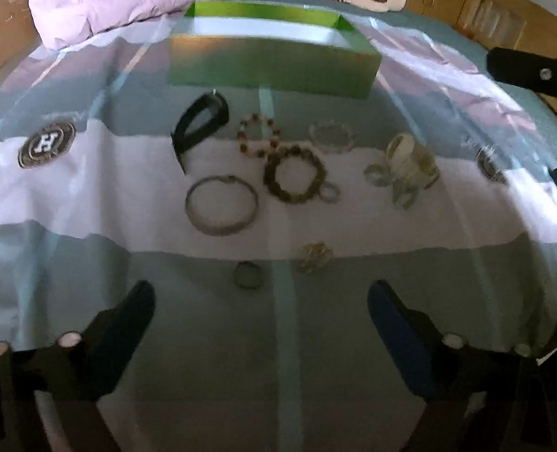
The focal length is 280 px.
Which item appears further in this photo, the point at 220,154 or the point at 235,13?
the point at 235,13

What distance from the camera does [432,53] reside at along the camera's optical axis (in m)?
0.61

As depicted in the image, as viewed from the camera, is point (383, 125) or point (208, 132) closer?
point (208, 132)

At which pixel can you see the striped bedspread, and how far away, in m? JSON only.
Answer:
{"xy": [31, 197], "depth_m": 0.191}

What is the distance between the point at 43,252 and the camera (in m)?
0.17

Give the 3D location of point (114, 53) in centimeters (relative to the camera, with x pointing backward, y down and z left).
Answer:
(-34.1, -27.9, 26.7)

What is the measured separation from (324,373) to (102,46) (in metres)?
0.60

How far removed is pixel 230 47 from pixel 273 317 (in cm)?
29.2

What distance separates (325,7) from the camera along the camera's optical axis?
2.267ft

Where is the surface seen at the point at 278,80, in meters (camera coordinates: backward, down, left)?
(-0.329, -0.186, -0.002)

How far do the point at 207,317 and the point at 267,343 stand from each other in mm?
43

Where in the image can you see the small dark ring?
[248,276]

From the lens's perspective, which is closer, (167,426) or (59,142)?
(167,426)

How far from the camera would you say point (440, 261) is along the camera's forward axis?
23.1 cm

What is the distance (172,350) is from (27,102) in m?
0.42

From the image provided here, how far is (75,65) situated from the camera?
0.33m

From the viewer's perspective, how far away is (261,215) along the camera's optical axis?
229 mm

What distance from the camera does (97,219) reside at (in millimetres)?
194

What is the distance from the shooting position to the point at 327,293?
0.661ft
